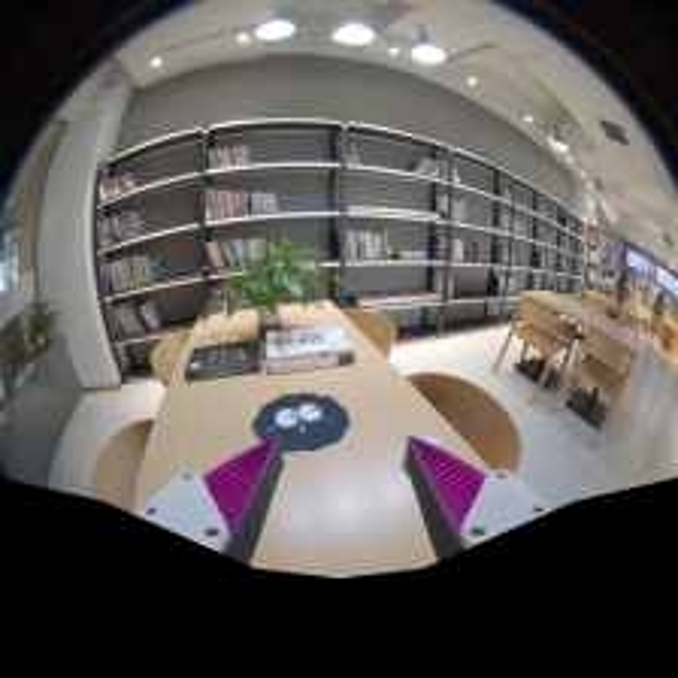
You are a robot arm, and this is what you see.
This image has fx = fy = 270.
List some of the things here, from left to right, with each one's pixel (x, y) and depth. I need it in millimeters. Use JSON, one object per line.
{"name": "wooden chair", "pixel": [167, 352], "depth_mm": 1012}
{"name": "black book", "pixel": [225, 358], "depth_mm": 785}
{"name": "green potted plant", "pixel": [279, 273], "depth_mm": 802}
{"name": "white book", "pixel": [283, 346], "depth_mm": 816}
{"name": "dark blue round placemat", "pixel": [304, 422], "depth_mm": 578}
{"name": "wooden chair", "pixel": [376, 328], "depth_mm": 1266}
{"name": "wooden chair", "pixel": [470, 410], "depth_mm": 702}
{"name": "metal bookshelf", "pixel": [494, 234], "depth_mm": 2830}
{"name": "wooden chair", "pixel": [528, 334], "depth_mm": 1810}

